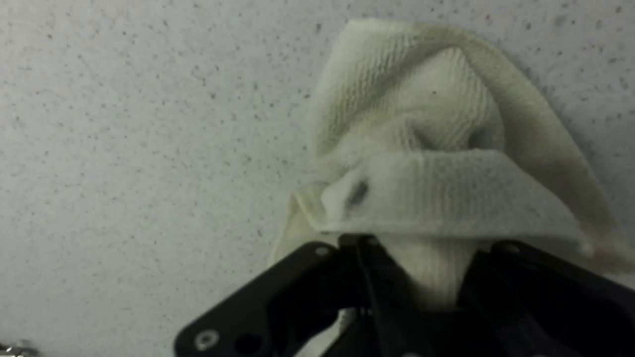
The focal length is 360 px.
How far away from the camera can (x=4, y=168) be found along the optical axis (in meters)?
0.203

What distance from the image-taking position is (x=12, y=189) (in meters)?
0.209

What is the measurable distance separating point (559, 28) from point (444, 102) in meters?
0.047

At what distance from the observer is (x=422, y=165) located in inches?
4.72

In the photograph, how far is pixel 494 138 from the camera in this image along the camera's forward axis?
14.6 cm

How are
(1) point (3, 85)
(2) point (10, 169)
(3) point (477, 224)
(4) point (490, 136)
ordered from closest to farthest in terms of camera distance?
(3) point (477, 224) → (4) point (490, 136) → (1) point (3, 85) → (2) point (10, 169)

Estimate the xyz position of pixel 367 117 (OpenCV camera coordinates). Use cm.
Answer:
(2.0, -2.6, 15.0)

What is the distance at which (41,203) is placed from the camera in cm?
21.1

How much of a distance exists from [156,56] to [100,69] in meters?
0.029

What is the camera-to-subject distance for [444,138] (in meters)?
0.137

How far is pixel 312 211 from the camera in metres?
0.164

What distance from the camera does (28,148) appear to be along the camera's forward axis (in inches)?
7.60

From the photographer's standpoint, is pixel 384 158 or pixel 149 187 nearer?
pixel 384 158

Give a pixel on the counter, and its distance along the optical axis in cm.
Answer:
(149,148), 18.1 cm

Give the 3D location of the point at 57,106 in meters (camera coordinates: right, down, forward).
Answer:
(-0.128, -0.036, 0.177)

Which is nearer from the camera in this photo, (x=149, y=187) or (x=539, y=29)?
(x=539, y=29)

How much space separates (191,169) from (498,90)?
14.4 cm
